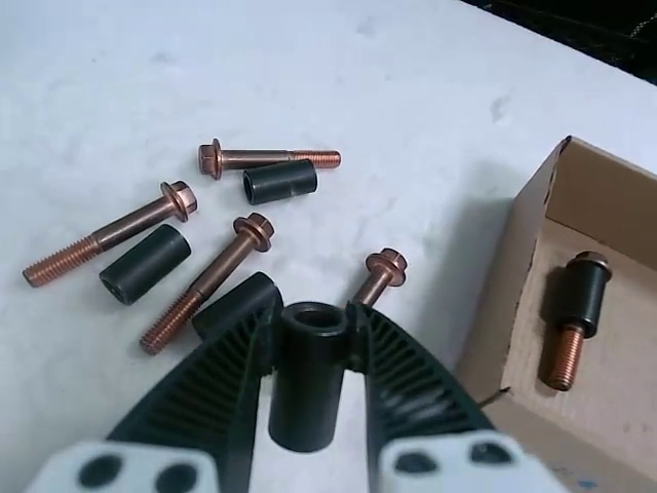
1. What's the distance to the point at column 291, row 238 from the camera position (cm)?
Roughly 22.8 centimeters.
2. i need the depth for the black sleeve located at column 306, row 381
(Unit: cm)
Estimated at 12.1 centimeters.
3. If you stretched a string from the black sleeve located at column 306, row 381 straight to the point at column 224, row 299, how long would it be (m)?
Best guess: 0.079 meters.
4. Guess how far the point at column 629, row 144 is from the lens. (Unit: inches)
Maybe 13.0 inches.
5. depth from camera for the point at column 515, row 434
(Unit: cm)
Depth: 16.3 centimeters.
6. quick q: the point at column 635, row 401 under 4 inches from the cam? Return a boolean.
false
